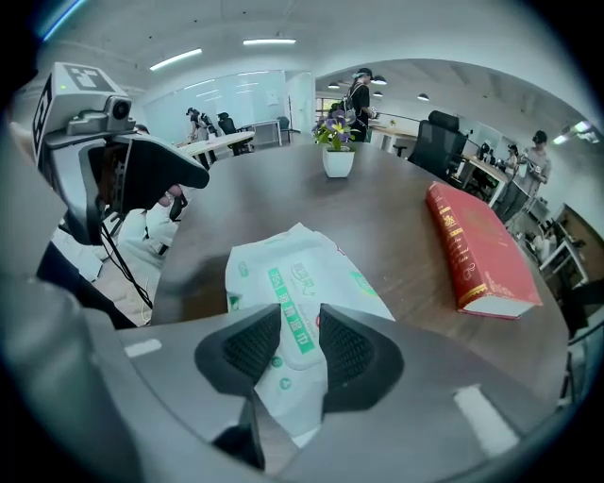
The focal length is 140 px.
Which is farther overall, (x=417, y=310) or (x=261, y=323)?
(x=417, y=310)

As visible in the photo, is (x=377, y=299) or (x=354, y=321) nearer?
(x=354, y=321)

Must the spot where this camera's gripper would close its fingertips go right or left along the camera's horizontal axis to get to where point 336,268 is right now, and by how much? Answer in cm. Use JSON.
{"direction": "right", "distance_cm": 4.1}

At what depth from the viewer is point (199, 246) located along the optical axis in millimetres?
204

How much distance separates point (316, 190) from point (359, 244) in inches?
6.76

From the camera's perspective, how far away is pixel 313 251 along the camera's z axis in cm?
15.2

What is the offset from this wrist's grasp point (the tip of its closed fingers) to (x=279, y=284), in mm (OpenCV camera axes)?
(-13, -9, 16)

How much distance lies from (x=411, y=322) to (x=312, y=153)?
0.604 meters

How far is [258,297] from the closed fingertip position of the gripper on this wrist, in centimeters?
3.2

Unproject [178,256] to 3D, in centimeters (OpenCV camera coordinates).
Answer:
(-20.1, 3.4, 19.0)

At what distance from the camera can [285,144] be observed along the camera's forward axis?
3974 mm

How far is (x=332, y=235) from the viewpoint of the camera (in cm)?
21.3

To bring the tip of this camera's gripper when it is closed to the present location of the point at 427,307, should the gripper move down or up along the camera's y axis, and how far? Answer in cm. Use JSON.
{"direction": "down", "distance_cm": 3.1}

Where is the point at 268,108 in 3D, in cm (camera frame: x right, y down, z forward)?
(-106.1, -408.5, 360.1)

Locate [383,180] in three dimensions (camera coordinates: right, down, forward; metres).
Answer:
(0.225, -0.151, 0.346)

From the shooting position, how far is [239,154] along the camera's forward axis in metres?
1.601

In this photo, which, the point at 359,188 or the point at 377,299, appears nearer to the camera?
the point at 377,299

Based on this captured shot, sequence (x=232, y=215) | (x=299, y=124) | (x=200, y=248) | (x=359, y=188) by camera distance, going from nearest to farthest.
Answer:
(x=200, y=248)
(x=232, y=215)
(x=359, y=188)
(x=299, y=124)

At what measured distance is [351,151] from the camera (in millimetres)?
303

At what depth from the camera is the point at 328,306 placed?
3.93 inches

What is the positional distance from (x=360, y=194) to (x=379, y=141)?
331.4cm

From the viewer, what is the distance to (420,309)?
124 millimetres

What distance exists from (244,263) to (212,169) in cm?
55.1

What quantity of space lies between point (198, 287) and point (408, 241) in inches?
12.24

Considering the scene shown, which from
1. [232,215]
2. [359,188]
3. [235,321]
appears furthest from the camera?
[359,188]

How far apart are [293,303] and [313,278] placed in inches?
1.15

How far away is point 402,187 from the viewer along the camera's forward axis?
0.321m
